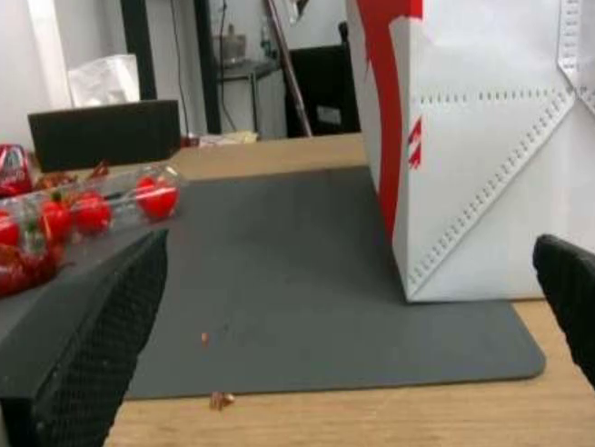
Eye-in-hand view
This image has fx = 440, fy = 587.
Need the farther of the point at (440, 305) and the point at (44, 37) from the camera.
A. the point at (440, 305)
B. the point at (44, 37)
Answer:
B.
Of the two, the point at (388, 415) and the point at (480, 194), which one is farther back?
A. the point at (388, 415)
B. the point at (480, 194)
Answer:
B.
Nearer to camera: the point at (484, 419), or the point at (421, 194)?
A. the point at (484, 419)
B. the point at (421, 194)
Answer:
A.
Under 0.11 m from the camera, the point at (458, 69)?
A. Yes
B. No
Answer:
B.
How far are the point at (484, 419) and the point at (458, 69) from each other?
A. 0.141 m
B. 0.070 m
Answer:
A.
What is the Euclidean distance between the point at (44, 37) and the point at (480, 194)?
A. 3.896 m
B. 2.334 m
C. 1.399 m
D. 0.838 m
Answer:
D.
